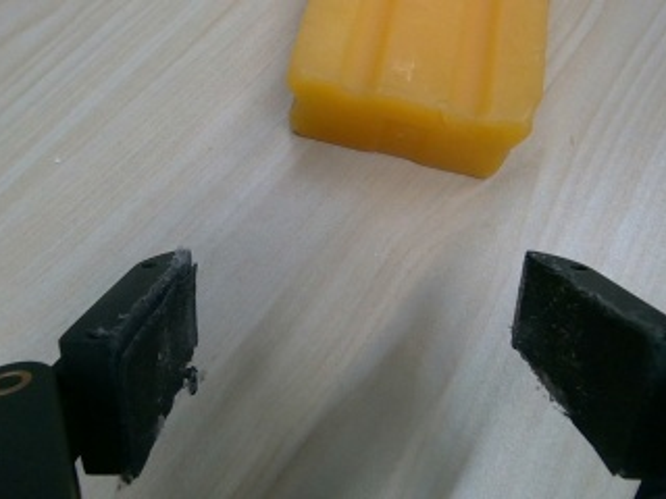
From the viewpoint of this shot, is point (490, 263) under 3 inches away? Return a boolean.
False
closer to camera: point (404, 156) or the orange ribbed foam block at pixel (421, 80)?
The orange ribbed foam block at pixel (421, 80) is in front.
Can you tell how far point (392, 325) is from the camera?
5.3 inches, roughly.
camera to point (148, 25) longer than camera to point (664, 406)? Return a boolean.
True
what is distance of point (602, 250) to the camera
I'd estimate 5.8 inches.
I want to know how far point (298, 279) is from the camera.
It's about 5.4 inches away.
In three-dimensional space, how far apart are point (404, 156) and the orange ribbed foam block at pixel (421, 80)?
Close to 1.1 inches.
